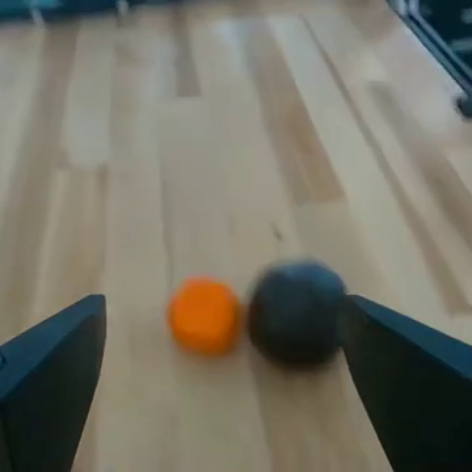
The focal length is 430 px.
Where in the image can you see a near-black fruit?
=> column 296, row 312
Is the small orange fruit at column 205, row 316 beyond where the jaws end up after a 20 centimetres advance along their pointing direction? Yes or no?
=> No.
